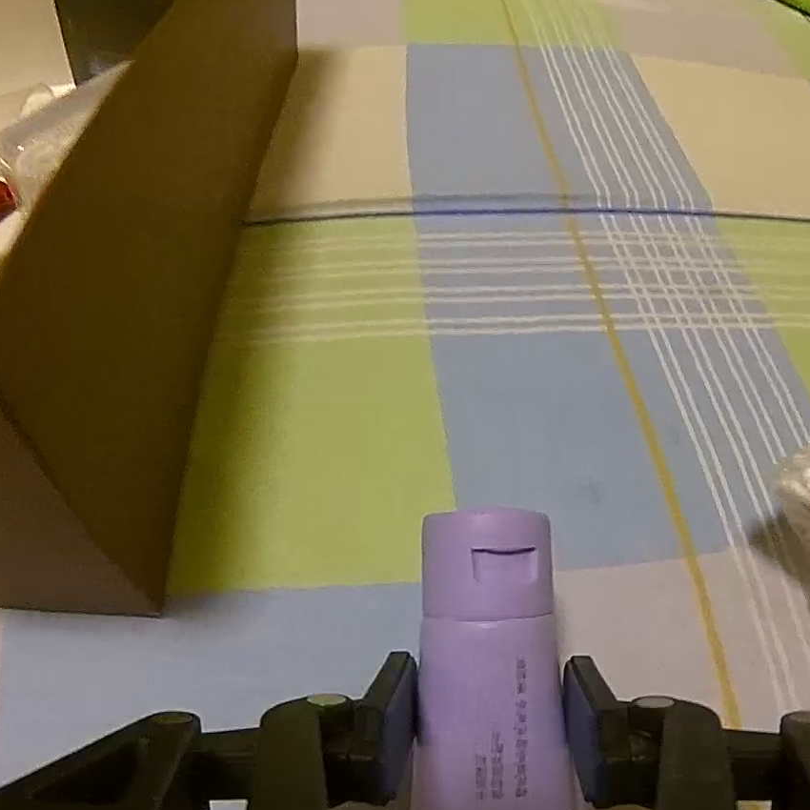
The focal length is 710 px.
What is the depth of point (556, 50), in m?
0.382
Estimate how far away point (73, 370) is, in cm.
12.5
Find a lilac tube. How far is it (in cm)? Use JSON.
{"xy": [492, 656], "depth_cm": 13.4}
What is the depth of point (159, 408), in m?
0.185
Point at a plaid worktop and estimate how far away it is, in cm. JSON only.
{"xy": [342, 389], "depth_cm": 23.5}
